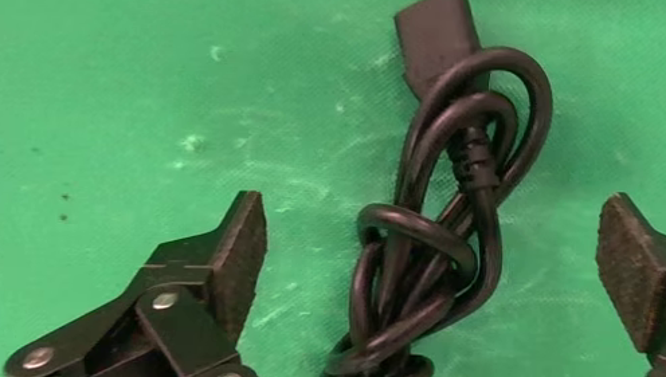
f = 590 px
dist the surface at <312, 341> to the surface at <439, 3>? -> 0.161 metres
Which is nearer to us in this shot, the surface at <439, 3> or the surface at <312, 341>? -> the surface at <439, 3>
Report the depth value at the surface at <501, 24>. -> 0.244 metres
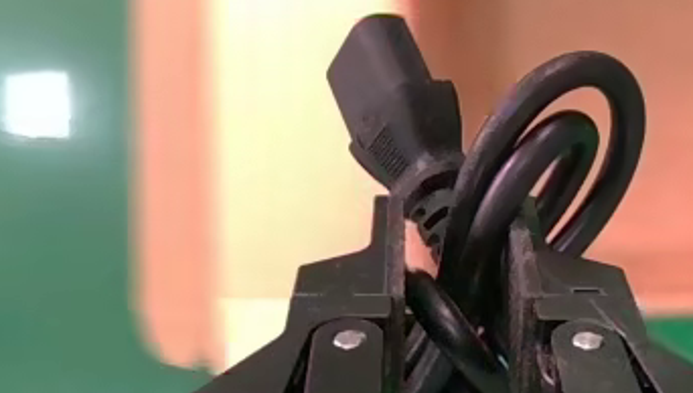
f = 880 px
dist the surface at <329, 128> to the surface at <219, 215>? -> 0.087 metres
Which is nearer to us in this shot, the surface at <236, 148> or the surface at <649, 7>? -> the surface at <649, 7>
Report the depth value at the surface at <329, 128>. -> 0.453 metres
